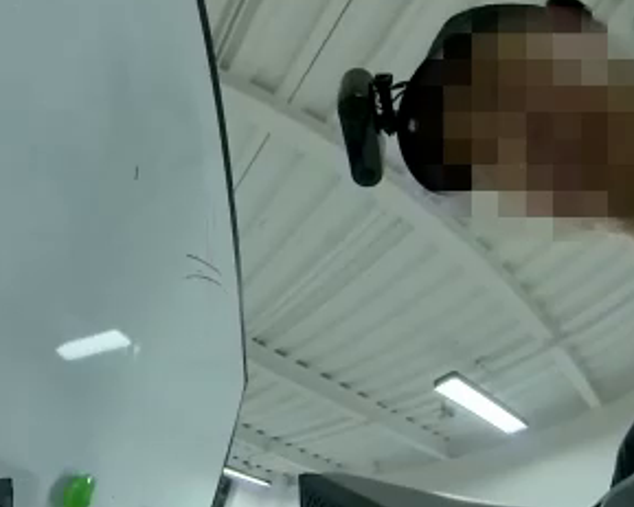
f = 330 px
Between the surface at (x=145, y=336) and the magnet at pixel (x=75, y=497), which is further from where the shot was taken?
The surface at (x=145, y=336).

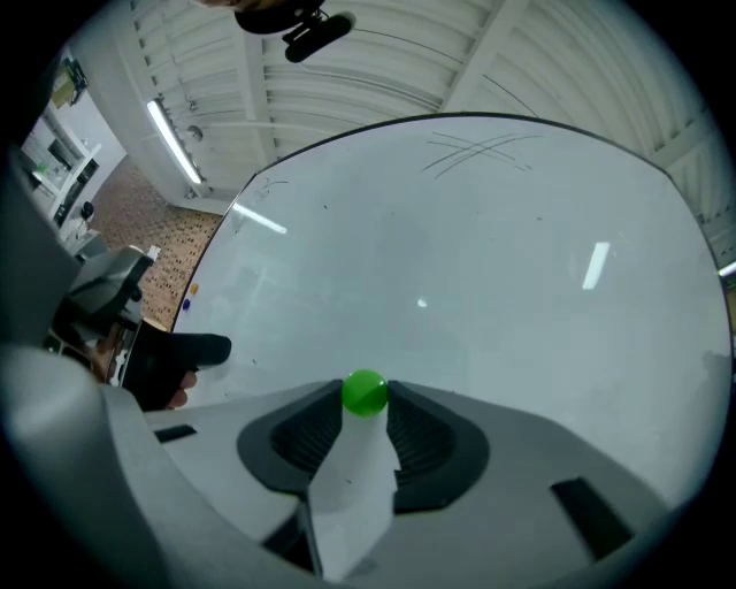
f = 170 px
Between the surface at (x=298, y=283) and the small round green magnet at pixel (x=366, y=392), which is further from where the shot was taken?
The surface at (x=298, y=283).

